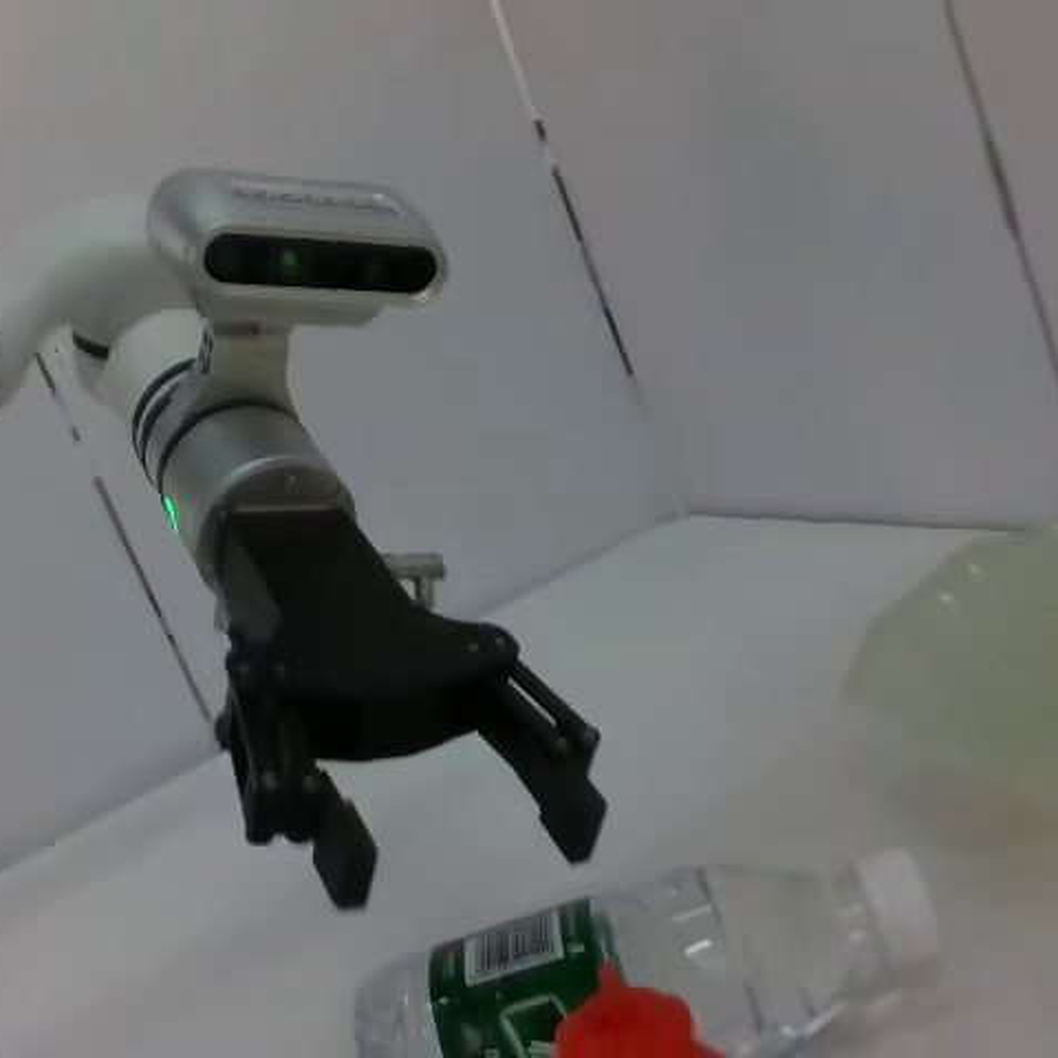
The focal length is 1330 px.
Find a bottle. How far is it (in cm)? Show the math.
Position in the image: (768, 953)
Opposite edges: (358, 996), (938, 943)
Apparent size = √((938 - 358)² + (996 - 943)²) = 582 px
True size ≈ 17.7 cm
Depth = focal length × true size / apparent size = 1330 × 17.7 / 582 = 40.4 cm
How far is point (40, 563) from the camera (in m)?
0.906
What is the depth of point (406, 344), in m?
0.981
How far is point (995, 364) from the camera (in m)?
0.704
